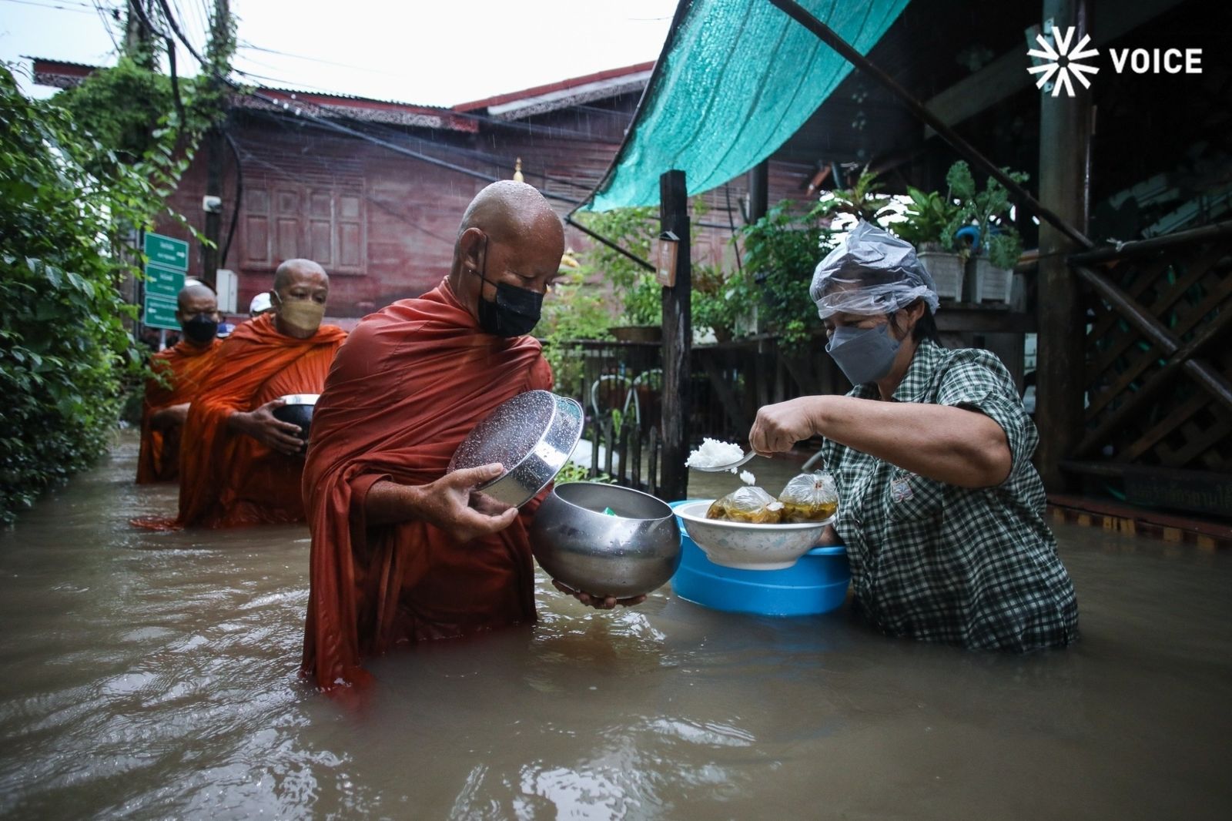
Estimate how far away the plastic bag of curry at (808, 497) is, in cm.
272.1
